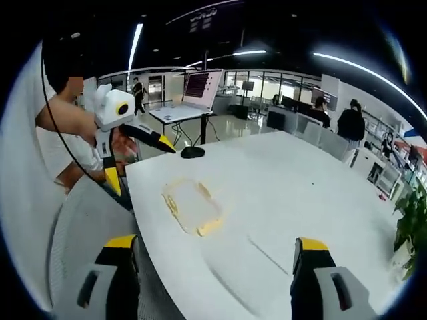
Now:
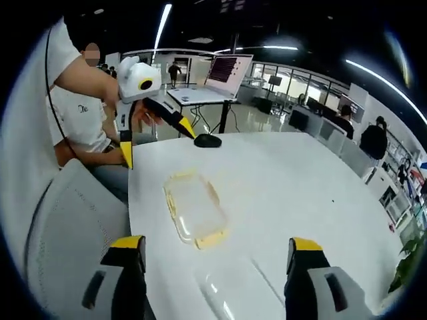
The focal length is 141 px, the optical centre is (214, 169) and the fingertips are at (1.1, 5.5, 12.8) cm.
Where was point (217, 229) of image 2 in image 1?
[213, 219]
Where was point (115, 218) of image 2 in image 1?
[125, 222]
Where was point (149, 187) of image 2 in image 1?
[148, 195]
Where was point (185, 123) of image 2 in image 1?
[166, 141]
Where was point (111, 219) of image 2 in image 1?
[122, 223]
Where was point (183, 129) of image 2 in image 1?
[165, 146]
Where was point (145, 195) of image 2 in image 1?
[147, 201]
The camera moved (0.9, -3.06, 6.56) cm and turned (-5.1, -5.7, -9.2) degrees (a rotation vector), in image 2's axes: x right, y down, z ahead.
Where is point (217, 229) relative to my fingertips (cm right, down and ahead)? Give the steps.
In image 1: (213, 219)
Lens distortion: too large to triangulate
Estimated depth ≈ 26.5 cm
Right of the camera ≈ 0.6 cm
Down from the camera ≈ 12.1 cm
Offset = (right, down, depth) − fingertips = (0.6, 12.1, 26.5) − (1.1, 5.5, 12.8) = (-0.5, 6.6, 13.7) cm
Is that point where the fingertips would close? no
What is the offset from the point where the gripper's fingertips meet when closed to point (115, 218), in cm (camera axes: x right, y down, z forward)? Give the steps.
In image 1: (125, 222)
Lens distortion: too large to triangulate
Estimated depth ≈ 22.1 cm
Right of the camera ≈ -19.9 cm
Down from the camera ≈ 9.8 cm
Offset = (right, down, depth) − fingertips = (-19.9, 9.8, 22.1) − (1.1, 5.5, 12.8) = (-21.0, 4.3, 9.3) cm
Is that point where the fingertips would close? no
